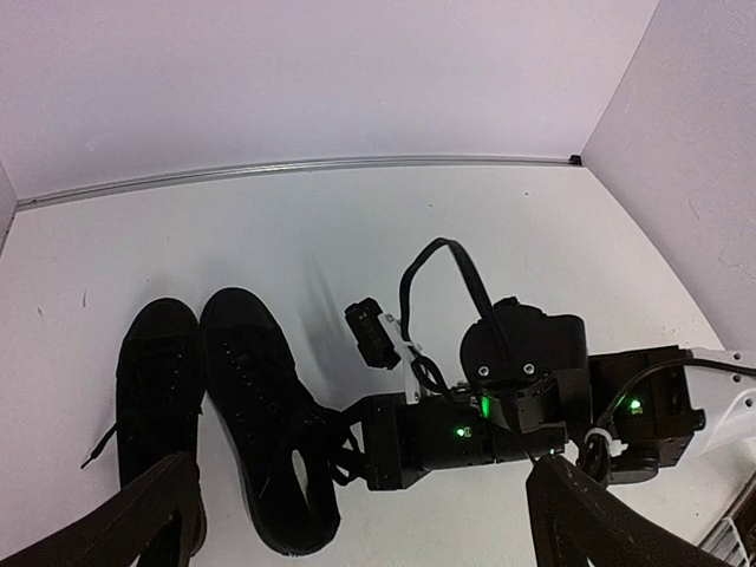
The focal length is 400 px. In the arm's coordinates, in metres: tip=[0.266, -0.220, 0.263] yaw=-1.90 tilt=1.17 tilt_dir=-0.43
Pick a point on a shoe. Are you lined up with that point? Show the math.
Shoe: pixel (285, 436)
Where the gripper would land if it went straight down: (304, 533)
Gap right in the picture ~ -0.021 m
Gap up in the picture ~ 0.076 m
Picture right, in the arm's axes = (cos(yaw), sin(yaw)) = (cos(-1.90), sin(-1.90)) = (-0.323, -0.946)
Picture up, in the arm's axes = (-sin(yaw), cos(yaw)) = (0.946, -0.323)
Move = gap right * picture right + gap up * picture up = -0.021 * (-0.323, -0.946) + 0.076 * (0.946, -0.323) = (0.079, -0.005) m
New position = tip + move = (0.266, -0.220) + (0.079, -0.005) = (0.345, -0.225) m
Distance to move = sqrt(0.079**2 + (-0.005)**2) = 0.079 m
Lined up (within 0.02 m)? 0.079 >= 0.02, so no
